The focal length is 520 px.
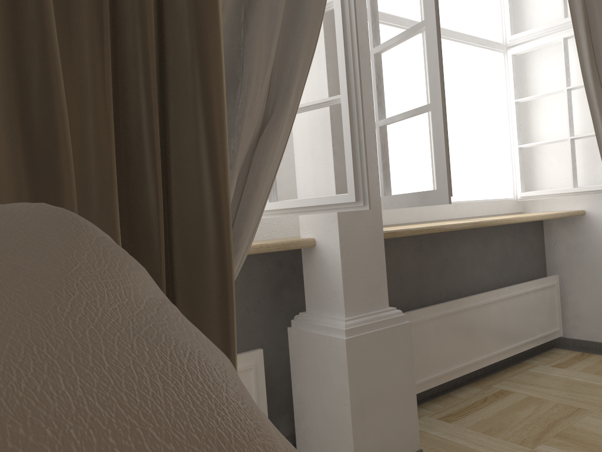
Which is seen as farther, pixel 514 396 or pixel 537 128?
pixel 537 128

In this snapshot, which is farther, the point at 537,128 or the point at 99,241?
the point at 537,128

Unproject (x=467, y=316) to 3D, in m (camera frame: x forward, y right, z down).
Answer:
(2.44, 0.78, 0.42)

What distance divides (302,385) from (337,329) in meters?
0.28

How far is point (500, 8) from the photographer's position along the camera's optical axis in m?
3.13

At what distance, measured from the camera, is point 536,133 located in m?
3.11

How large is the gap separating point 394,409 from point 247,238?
98cm

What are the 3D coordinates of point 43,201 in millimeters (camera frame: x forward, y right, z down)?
(690, -341, -32)

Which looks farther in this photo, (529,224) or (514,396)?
(529,224)

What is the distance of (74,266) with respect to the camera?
0.23 m

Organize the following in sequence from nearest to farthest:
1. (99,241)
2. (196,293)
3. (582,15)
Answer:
(99,241) < (196,293) < (582,15)

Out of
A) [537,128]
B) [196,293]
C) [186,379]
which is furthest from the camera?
[537,128]

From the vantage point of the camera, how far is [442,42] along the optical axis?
2847 mm

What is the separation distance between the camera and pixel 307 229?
5.79 ft

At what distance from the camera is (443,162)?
5.46 ft

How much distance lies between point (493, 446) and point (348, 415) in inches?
25.8

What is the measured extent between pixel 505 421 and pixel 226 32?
1830 millimetres

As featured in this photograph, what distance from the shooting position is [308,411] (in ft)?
5.73

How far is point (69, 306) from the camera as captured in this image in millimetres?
200

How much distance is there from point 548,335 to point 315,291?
1786 millimetres

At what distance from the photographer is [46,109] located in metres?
0.70

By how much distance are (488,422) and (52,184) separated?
6.41 ft

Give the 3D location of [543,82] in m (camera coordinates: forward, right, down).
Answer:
(3.05, 1.42, -0.84)
